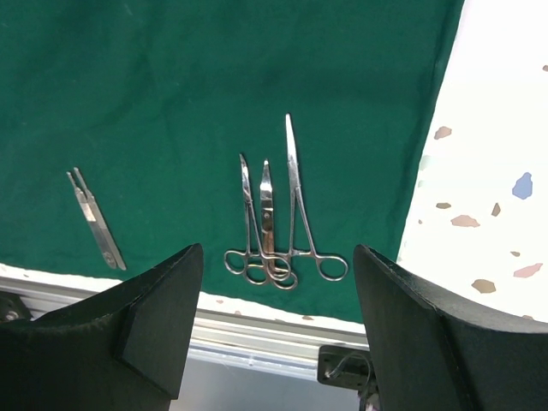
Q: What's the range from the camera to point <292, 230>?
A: 0.285 m.
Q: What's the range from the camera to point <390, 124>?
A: 0.215 m.
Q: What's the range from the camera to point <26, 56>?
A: 0.238 m.
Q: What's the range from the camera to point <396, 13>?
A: 0.179 m.
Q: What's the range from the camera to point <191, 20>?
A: 0.202 m.
